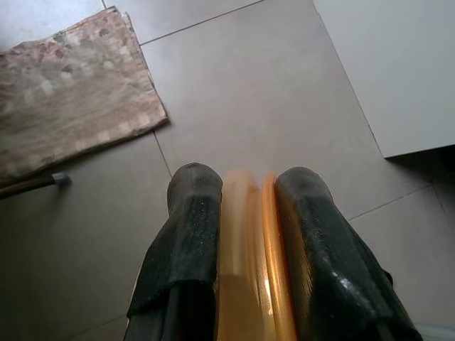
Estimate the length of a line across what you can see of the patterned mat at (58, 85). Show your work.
Physical size ≈ 30.5 cm
Opposite edges: (40, 40), (84, 152)
Size in pixels = √((84 − 40)² + (152 − 40)²) = 120 px
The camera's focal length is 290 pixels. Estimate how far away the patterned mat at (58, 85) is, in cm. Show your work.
Distance = focal length × physical size ÷ size in pixels = 290 × 30.5 ÷ 120 = 73.7 cm
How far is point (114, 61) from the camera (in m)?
0.707
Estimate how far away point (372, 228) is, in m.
0.706
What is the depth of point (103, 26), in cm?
71.2
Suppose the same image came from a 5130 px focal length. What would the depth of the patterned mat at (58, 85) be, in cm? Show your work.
Distance = focal length × physical size ÷ size in pixels = 5130 × 30.5 ÷ 120 = 1303.9 cm
